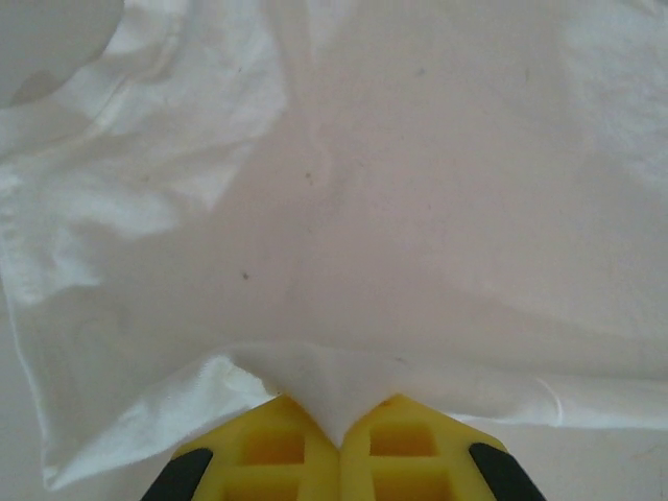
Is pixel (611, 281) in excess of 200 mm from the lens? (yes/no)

Yes

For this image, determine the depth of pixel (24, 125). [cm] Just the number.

18.1

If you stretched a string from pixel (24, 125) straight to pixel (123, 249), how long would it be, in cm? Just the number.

6.9

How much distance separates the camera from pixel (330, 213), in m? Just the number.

0.234

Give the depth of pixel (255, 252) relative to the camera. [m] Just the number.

0.216

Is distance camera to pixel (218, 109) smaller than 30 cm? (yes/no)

Yes

